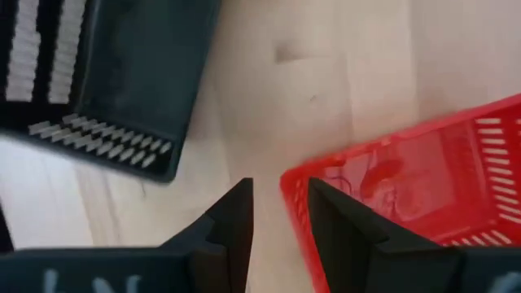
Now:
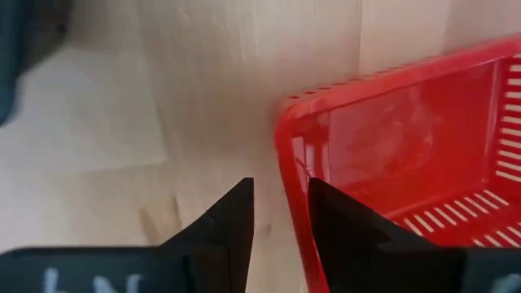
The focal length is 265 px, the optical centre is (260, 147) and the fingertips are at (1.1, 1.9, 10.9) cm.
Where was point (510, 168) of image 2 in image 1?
[509, 210]
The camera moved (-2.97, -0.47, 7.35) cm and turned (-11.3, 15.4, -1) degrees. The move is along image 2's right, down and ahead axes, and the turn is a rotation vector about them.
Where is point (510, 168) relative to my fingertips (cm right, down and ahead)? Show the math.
Match in image 1: (509, 210)
Lens distortion: small
Without the rotation = (509, 210) rotated by (11.3, -15.4, 1) degrees = (395, 153)
Shift in x = 395 - 510 = -115 px
Pixels from centre = 395 - 260 = 135 px
Depth = (focal length × move right - pixels from centre × move ahead) / shift = (265 × (-2.97) - 135 × 7.35) / (-115) = (-787.05 - 992.25) / (-115) = -1779.3 / (-115) = 15.5 cm
Right of the camera ≈ 14.9 cm
Down from the camera ≈ 1.2 cm
Offset = (right, down, depth) - fingertips = (14.9, 1.2, 15.5) - (1.1, 1.9, 10.9) = (13.8, -0.7, 4.6) cm
Between the fingers? no
